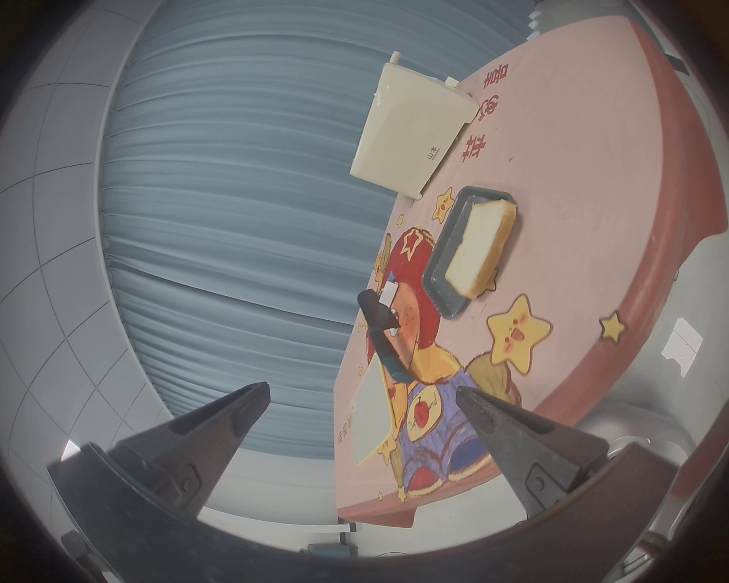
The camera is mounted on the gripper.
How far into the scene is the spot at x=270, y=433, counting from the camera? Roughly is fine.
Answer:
2.12 metres
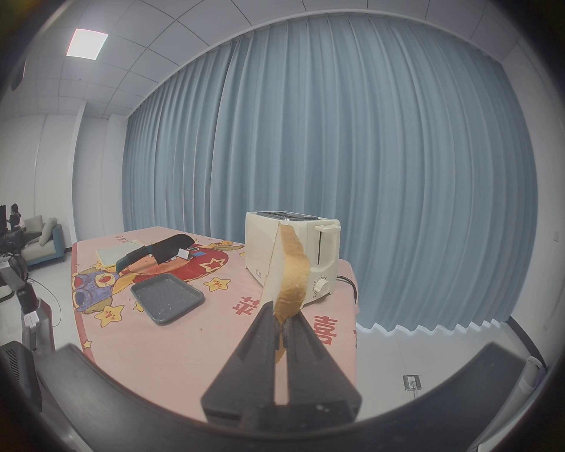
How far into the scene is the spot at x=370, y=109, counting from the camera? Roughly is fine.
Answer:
0.77 metres
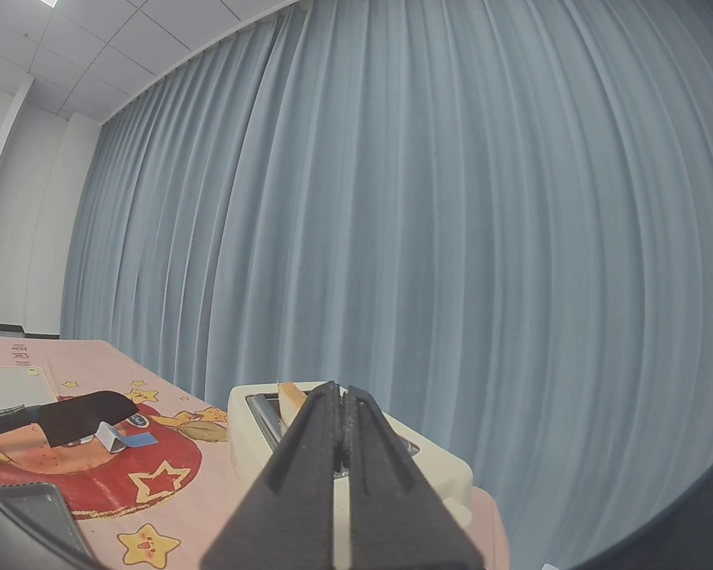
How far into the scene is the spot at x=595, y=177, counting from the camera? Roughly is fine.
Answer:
0.69 metres
